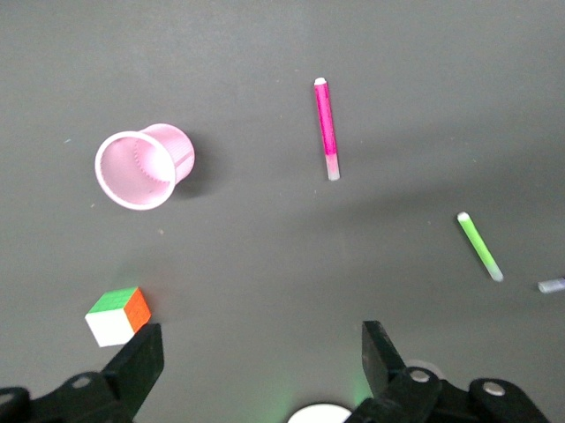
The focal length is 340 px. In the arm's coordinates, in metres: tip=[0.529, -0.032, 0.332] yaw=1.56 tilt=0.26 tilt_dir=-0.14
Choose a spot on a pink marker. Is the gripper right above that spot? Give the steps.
Pink marker: at (325, 129)
Spot straight below the gripper: (285, 177)
Gap right in the image ≈ 0.053 m
Gap up in the image ≈ 0.067 m
Image right, in the arm's axes = (cos(yaw), sin(yaw)) = (cos(1.56), sin(1.56)) = (0.011, 1.000)
Image up, in the arm's axes = (-sin(yaw), cos(yaw)) = (-1.000, 0.011)
Move = gap right × image right + gap up × image up = 0.053 × (0.011, 1.000) + 0.067 × (-1.000, 0.011) = (-0.066, 0.054) m
Goal = tip + move = (0.529, -0.032) + (-0.066, 0.054) = (0.463, 0.022) m
Distance to move = √((-0.066)² + 0.054²) = 0.085 m
Lined up (within 0.02 m)? 0.085 ≥ 0.02, so no
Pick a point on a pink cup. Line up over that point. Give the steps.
Pink cup: at (140, 166)
Spot straight below the gripper: (285, 177)
Gap right in the image ≈ -0.196 m
Gap up in the image ≈ 0.022 m
Image right, in the arm's axes = (cos(yaw), sin(yaw)) = (cos(1.56), sin(1.56)) = (0.011, 1.000)
Image up, in the arm's axes = (-sin(yaw), cos(yaw)) = (-1.000, 0.011)
Move = gap right × image right + gap up × image up = -0.196 × (0.011, 1.000) + 0.022 × (-1.000, 0.011) = (-0.024, -0.196) m
Goal = tip + move = (0.529, -0.032) + (-0.024, -0.196) = (0.505, -0.228) m
Distance to move = √((-0.024)² + (-0.196)²) = 0.197 m
Lined up before the move (within 0.02 m)? 0.197 ≥ 0.02, so no
